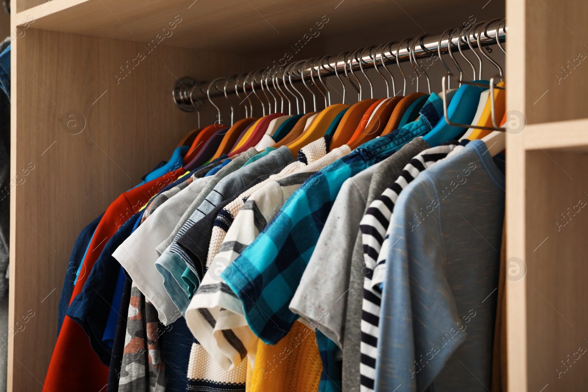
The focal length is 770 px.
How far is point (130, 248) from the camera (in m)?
1.25
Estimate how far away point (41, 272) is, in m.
1.56
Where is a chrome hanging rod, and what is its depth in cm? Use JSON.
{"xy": [329, 68], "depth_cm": 152.5}
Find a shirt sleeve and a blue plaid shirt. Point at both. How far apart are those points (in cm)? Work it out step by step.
Shirt sleeve: at (331, 267), depth ≈ 105.5 cm
Blue plaid shirt: at (301, 232), depth ≈ 110.3 cm
Difference across the image ≈ 6.2 cm
Depth difference = 110.3 - 105.5 = 4.8 cm
Total distance = √(difference across the image² + depth difference²) = √(6.2² + 4.8²) = 7.8 cm
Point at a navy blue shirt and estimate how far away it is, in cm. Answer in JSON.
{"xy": [100, 293], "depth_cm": 133.9}
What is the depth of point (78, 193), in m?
1.63
